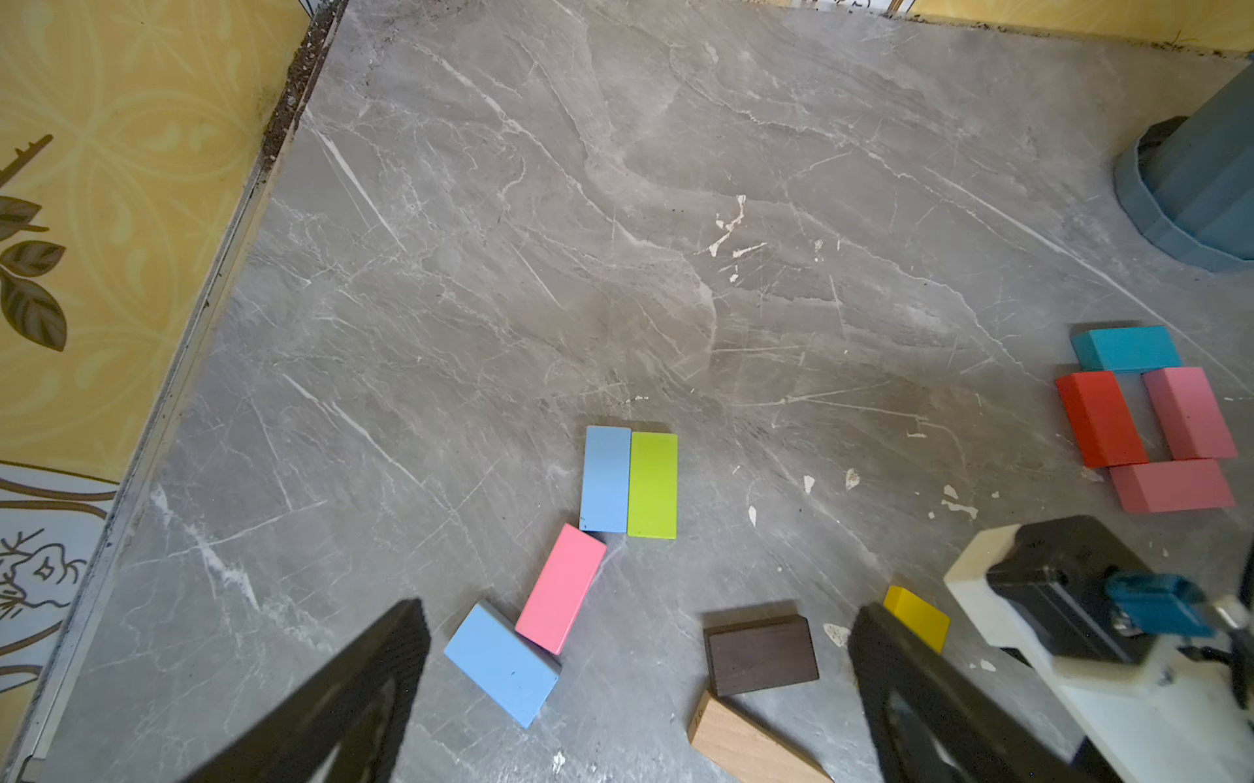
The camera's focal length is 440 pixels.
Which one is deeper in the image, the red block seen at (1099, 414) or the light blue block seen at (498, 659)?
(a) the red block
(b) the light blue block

a

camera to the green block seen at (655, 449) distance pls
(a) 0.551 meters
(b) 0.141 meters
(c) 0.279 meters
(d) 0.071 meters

c

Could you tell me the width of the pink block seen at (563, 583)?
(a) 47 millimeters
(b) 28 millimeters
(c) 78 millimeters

b

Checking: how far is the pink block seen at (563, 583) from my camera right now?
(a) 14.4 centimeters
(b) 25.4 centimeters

b

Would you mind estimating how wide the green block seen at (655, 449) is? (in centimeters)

3.0 centimeters

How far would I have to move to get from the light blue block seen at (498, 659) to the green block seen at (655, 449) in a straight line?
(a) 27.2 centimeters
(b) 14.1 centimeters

b

